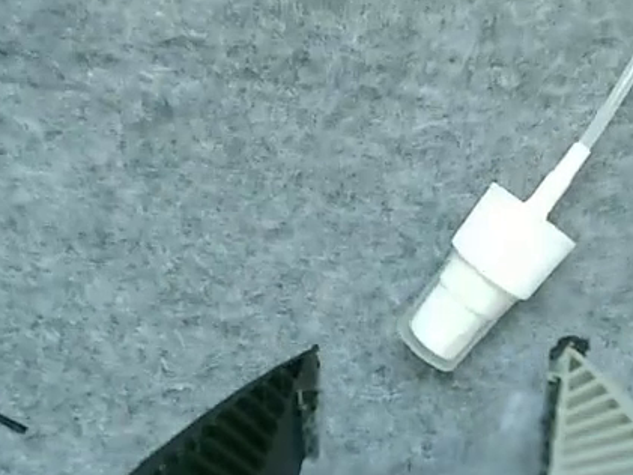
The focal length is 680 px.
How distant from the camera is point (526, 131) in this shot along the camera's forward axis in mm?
158

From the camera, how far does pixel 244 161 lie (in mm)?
167

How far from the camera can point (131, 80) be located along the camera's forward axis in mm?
169

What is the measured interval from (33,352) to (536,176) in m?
0.136

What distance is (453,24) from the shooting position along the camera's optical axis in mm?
157

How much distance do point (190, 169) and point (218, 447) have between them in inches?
3.27

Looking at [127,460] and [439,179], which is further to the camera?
[127,460]

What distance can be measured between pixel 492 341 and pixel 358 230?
4.3cm

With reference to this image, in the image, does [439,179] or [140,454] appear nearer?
[439,179]

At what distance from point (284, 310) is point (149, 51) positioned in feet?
0.232

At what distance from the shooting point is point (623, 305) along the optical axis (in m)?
0.160

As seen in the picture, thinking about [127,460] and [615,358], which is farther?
[127,460]

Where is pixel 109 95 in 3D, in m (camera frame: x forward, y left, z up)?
(0.170, 0.051, 0.035)

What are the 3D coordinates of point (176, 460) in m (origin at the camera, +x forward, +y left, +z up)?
(0.100, 0.021, -0.033)

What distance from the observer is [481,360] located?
166 millimetres

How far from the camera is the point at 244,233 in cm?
17.0

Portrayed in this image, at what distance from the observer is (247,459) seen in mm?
104

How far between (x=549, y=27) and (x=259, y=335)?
0.329 ft

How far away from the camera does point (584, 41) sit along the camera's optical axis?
15.4 cm

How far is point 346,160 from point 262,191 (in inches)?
0.87

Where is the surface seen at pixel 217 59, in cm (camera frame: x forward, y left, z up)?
(16.6, 2.4, 4.2)
